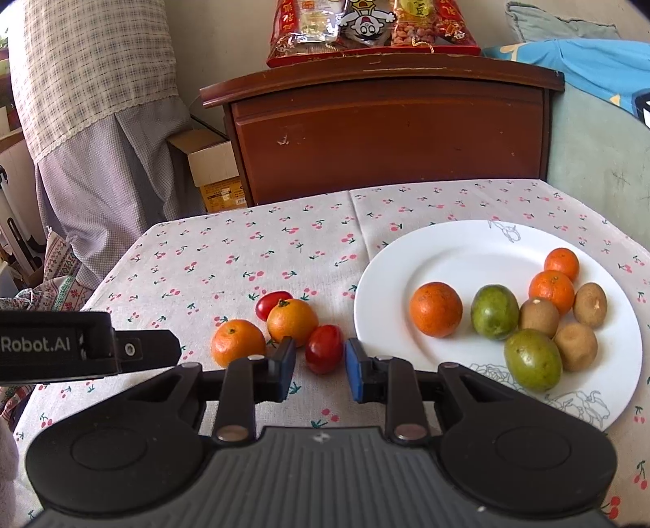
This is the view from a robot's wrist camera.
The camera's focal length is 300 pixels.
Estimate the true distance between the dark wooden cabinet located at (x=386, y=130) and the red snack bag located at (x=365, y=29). 26.1 cm
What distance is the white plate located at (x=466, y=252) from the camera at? 22.0 cm
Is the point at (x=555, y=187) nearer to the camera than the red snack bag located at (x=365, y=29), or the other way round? the point at (x=555, y=187)
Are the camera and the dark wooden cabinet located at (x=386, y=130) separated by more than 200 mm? yes
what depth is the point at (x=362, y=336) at 16.1 cm
